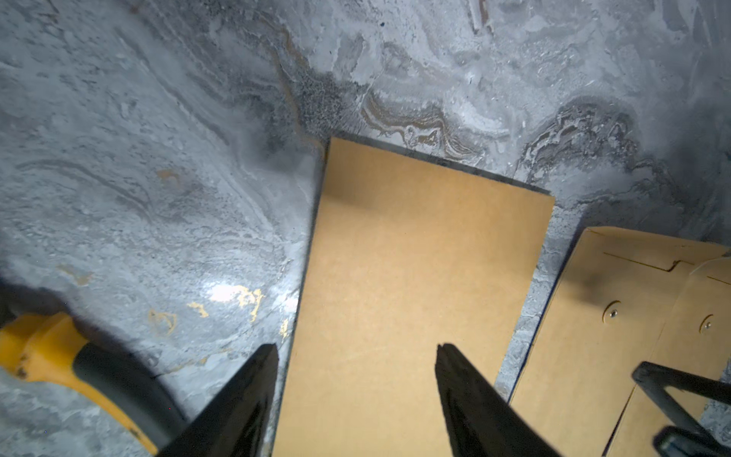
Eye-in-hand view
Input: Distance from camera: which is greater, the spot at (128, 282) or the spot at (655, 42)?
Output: the spot at (655, 42)
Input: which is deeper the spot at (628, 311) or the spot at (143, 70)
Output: the spot at (628, 311)
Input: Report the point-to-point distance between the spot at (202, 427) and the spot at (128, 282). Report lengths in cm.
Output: 10.9 centimetres
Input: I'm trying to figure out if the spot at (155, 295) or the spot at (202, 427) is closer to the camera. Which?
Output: the spot at (202, 427)
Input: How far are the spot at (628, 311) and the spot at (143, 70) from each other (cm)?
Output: 40.7 centimetres
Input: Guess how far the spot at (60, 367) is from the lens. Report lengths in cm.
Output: 11.9 centimetres
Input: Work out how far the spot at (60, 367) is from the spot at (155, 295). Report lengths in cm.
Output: 4.4 centimetres
